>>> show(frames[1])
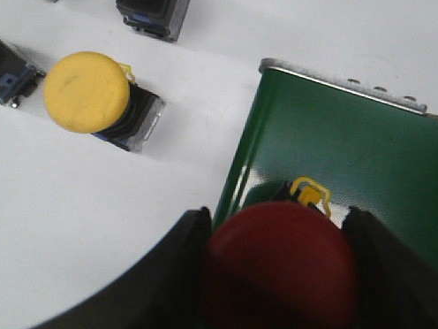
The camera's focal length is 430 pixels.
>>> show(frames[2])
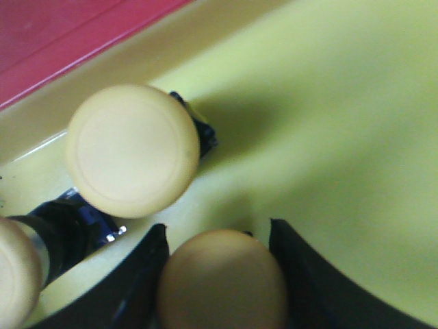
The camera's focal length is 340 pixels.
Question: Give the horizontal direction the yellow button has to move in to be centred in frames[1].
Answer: right

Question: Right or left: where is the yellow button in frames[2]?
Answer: left

